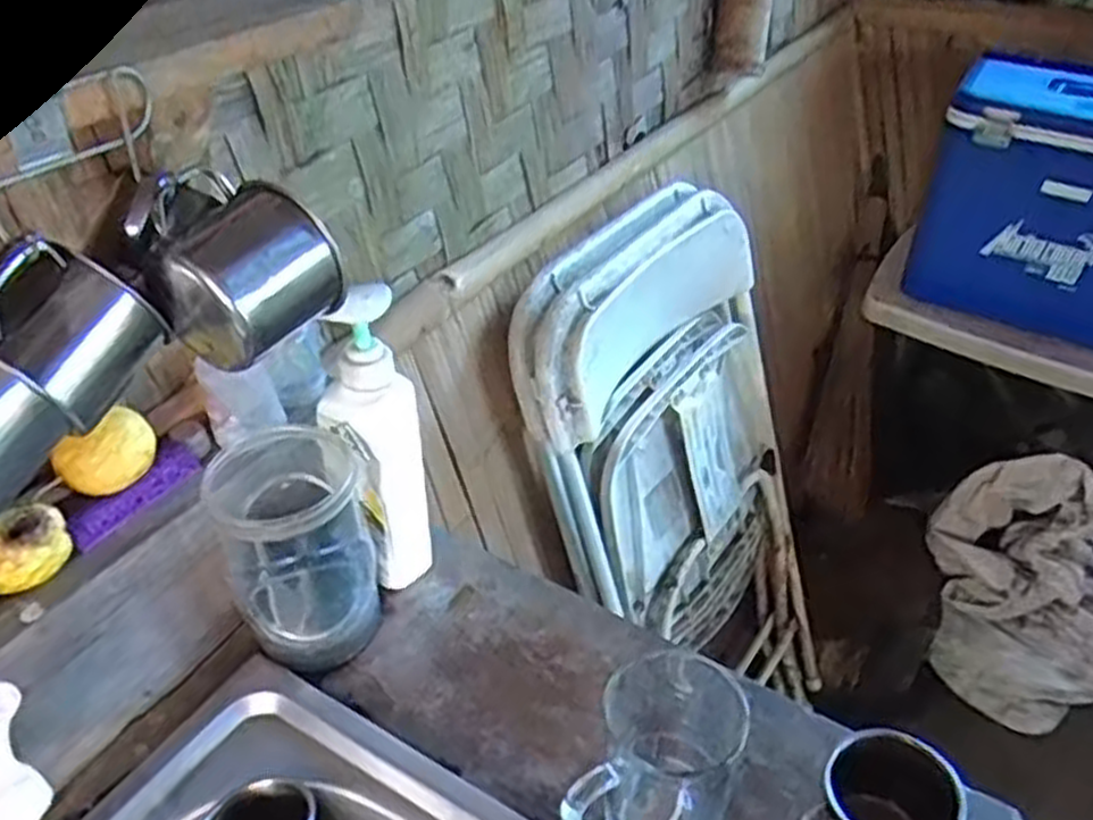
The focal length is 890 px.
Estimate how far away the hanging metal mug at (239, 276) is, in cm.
41.4
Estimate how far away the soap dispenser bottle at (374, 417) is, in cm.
63.9
